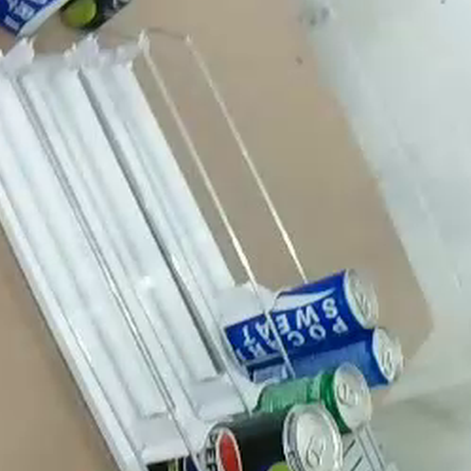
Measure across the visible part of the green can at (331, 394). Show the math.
Physical span ≈ 7.1 cm
Endpoints: (280, 381), (372, 405)
Apparent span = √((372 - 280)² + (405 - 381)²) = 95 px
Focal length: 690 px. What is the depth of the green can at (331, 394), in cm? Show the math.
Depth = focal length × physical span / apparent span = 690 × 7.1 / 95 = 51.6 cm
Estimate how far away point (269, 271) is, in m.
0.717
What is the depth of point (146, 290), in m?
0.557
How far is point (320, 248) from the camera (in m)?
0.818
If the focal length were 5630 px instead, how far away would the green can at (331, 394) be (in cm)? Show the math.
Depth = focal length × physical span / apparent span = 5630 × 7.1 / 95 = 420.8 cm
